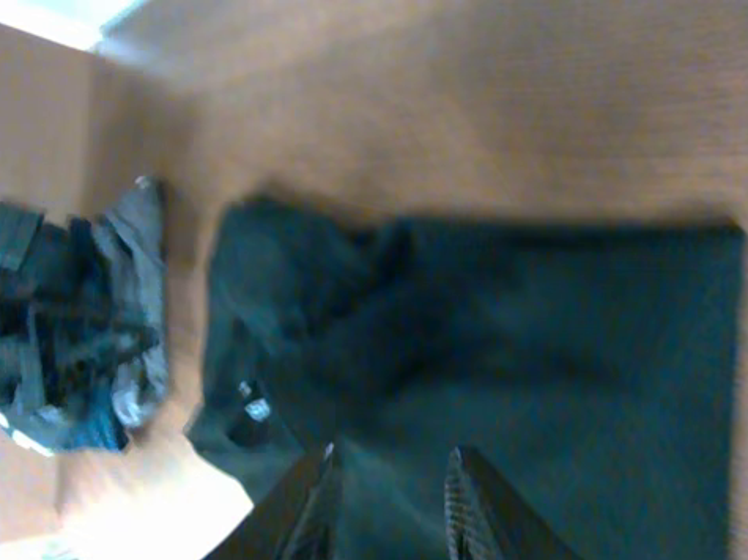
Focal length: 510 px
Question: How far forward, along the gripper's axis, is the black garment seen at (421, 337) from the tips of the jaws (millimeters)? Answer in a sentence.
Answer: It's 171 millimeters.

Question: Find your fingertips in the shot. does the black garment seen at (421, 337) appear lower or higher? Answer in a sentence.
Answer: In the shot, the black garment seen at (421, 337) appears higher than the fingertips.

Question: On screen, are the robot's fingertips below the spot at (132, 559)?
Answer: No.

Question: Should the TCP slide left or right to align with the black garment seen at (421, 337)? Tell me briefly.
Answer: Right, no doubt.

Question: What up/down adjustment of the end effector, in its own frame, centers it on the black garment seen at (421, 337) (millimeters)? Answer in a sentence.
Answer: Shift 73 millimeters down.

